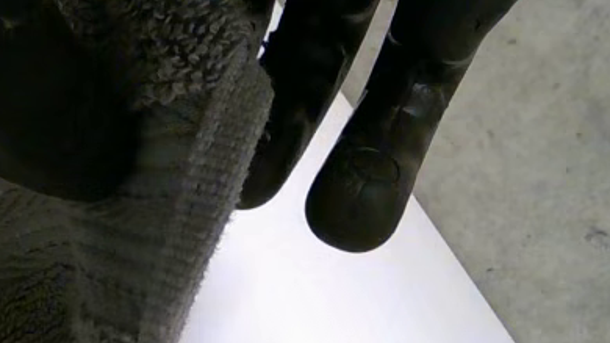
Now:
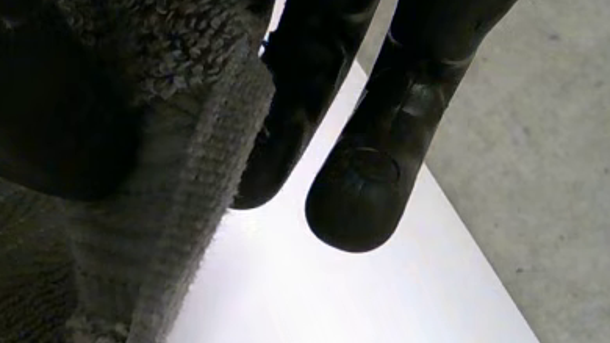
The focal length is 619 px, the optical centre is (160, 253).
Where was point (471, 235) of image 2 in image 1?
[442, 237]
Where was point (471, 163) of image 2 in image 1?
[439, 166]
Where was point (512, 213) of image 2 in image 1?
[480, 214]
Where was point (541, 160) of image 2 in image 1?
[506, 161]
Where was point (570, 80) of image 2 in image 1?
[529, 83]
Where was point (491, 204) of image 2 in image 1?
[460, 205]
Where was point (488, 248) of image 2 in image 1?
[459, 248]
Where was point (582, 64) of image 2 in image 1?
[540, 68]
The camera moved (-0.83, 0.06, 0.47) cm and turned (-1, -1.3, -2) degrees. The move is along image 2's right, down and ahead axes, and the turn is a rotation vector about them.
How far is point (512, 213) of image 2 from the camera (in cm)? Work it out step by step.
Same point in image 1: (480, 214)
Lens distortion: small
With the camera's turn undone = (480, 214) rotated by (1, 1.3, 2) degrees = (500, 214)
Disparity in x = 500 − 512 = -12 px
Pixels from centre = 500 − 160 = 340 px
Depth = (focal length × move right − pixels from centre × move ahead) / disparity = (619 × (-0.83) − 340 × 0.47) / (-12) = (-513.77 − 159.8) / (-12) = -673.57 / (-12) = 56.1 cm
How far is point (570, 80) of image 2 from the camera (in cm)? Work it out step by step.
Same point in image 1: (529, 83)
Lens distortion: small
With the camera's turn undone = (529, 83) rotated by (1, 1.3, 2) degrees = (556, 82)
Disparity in x = 556 − 570 = -14 px
Pixels from centre = 556 − 160 = 396 px
Depth = (focal length × move right − pixels from centre × move ahead) / disparity = (619 × (-0.83) − 396 × 0.47) / (-14) = (-513.77 − 186.12) / (-14) = -699.89 / (-14) = 50.0 cm
